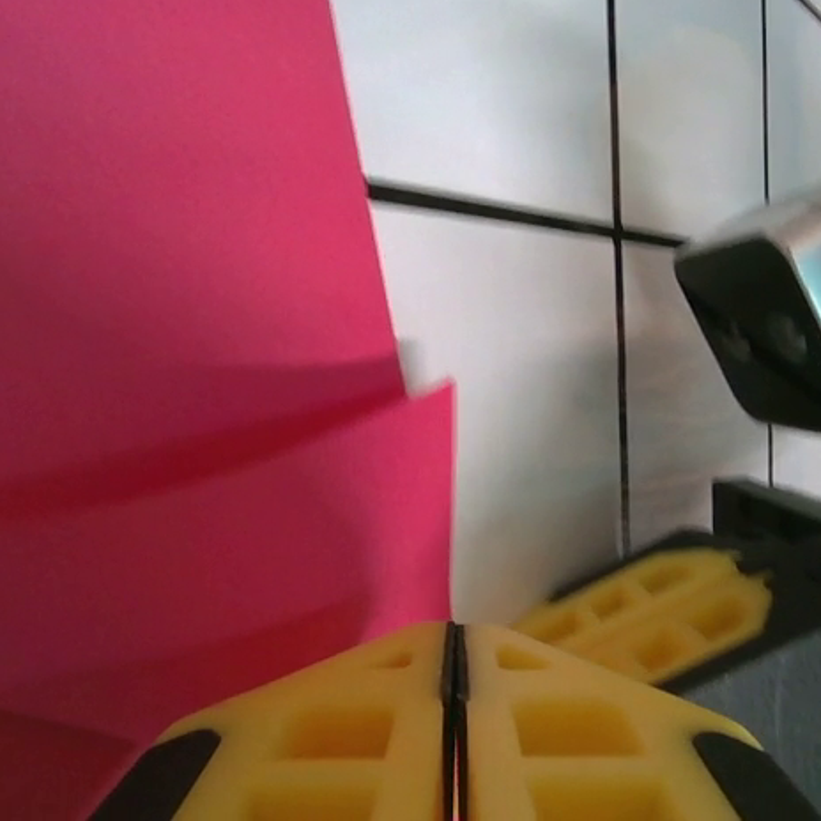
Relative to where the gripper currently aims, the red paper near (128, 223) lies 4.2 centimeters to the left and 5.3 centimeters up.
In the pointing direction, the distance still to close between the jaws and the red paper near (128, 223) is 2.0 centimeters.
